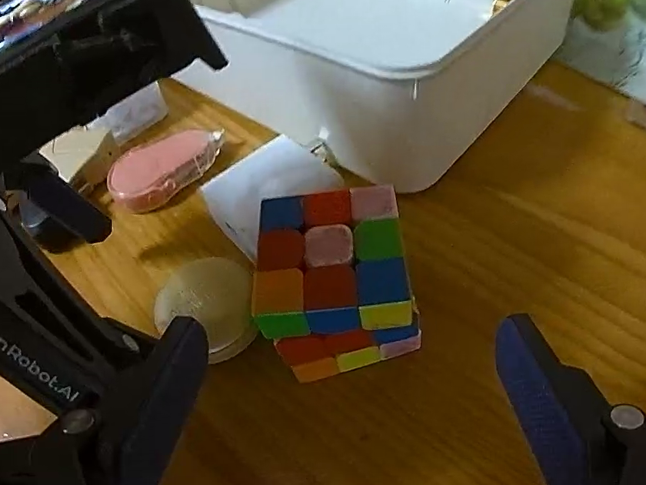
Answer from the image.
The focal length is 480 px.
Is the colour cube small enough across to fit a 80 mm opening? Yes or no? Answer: yes
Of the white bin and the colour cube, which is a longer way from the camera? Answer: the white bin
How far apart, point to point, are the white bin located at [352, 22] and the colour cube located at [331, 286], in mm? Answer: 302 mm
